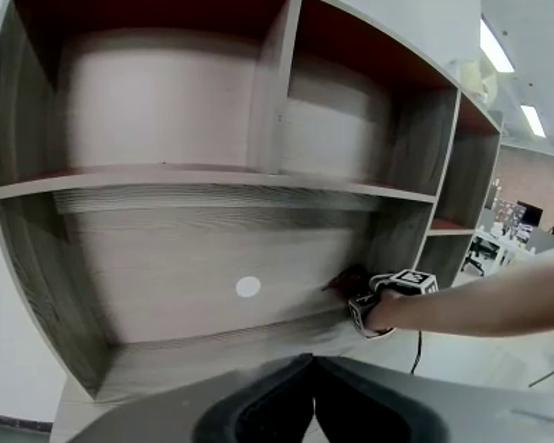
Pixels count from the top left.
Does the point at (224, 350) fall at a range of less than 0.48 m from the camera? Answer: Yes
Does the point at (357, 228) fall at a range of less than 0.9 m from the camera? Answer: Yes
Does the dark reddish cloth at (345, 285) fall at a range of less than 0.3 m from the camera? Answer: No
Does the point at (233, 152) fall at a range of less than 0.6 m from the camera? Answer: Yes
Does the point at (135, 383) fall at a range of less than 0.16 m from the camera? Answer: No
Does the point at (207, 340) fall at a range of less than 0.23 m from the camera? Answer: No
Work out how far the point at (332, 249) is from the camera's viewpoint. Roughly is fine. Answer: 0.45 m
